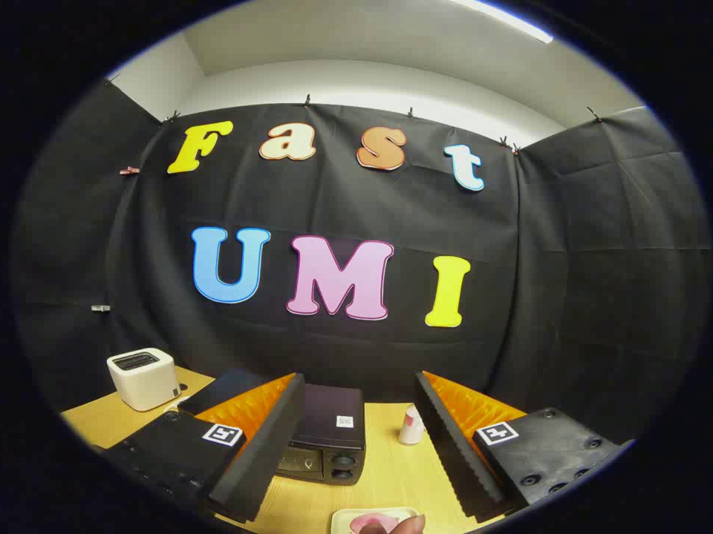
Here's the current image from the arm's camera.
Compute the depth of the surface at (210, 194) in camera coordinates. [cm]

85.1 cm.

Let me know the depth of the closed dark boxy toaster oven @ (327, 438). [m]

0.290 m.

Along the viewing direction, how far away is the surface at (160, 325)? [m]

0.777 m.

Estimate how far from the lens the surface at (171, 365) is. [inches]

20.2 in.

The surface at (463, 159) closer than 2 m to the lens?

Yep.

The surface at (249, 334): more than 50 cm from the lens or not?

Yep.

